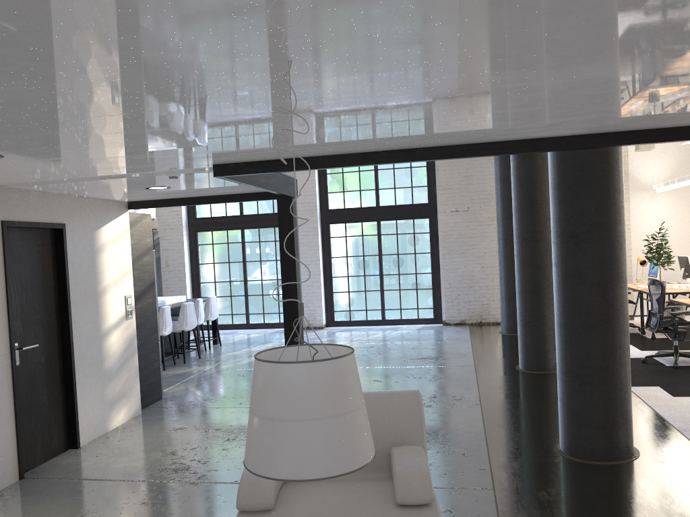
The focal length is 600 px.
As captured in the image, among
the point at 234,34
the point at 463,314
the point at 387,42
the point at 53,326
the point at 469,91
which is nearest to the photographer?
the point at 234,34

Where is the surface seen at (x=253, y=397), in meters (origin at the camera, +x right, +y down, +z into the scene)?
(-0.29, 0.41, 1.89)

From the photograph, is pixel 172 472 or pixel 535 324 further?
pixel 535 324

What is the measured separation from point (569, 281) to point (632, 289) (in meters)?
6.40

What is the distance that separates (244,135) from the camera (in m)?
3.12

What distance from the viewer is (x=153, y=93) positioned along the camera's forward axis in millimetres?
2228

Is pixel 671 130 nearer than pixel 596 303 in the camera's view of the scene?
Yes

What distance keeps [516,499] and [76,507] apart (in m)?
2.94

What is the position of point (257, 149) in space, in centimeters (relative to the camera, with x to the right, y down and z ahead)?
(-52, -70, 355)

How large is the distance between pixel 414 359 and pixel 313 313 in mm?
4285

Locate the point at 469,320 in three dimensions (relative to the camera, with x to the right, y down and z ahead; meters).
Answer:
(2.51, 1.07, 12.01)

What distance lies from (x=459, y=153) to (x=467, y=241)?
8.36 m

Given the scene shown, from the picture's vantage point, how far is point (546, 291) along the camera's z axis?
24.2ft

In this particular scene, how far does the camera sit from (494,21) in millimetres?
1676

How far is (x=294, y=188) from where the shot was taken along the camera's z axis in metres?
5.93

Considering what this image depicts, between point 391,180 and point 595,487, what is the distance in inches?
361

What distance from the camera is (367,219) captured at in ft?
41.2

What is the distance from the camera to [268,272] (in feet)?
42.9

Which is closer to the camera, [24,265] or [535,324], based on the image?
[24,265]

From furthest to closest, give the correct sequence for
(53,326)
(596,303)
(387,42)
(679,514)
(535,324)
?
(535,324) → (53,326) → (596,303) → (679,514) → (387,42)

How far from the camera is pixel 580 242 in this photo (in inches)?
172

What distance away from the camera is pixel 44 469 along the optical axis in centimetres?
485

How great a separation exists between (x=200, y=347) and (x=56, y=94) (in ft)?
29.7
